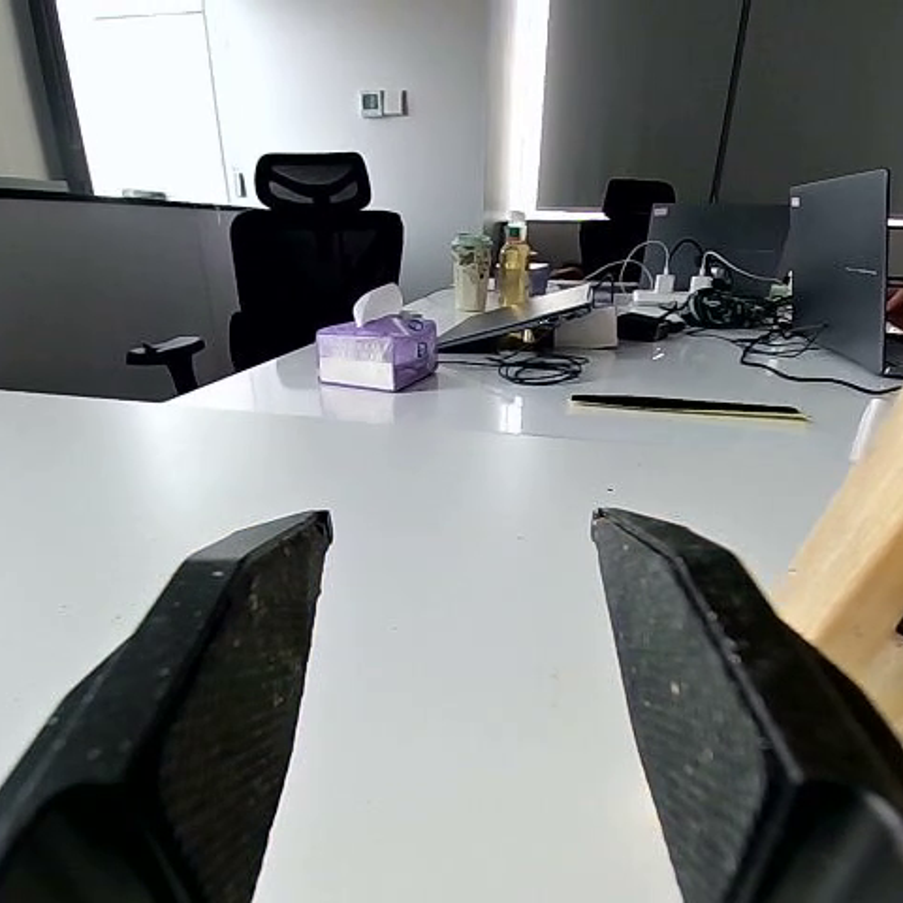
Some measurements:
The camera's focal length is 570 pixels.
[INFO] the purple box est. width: 0.072m.
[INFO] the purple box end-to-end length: 0.132m.
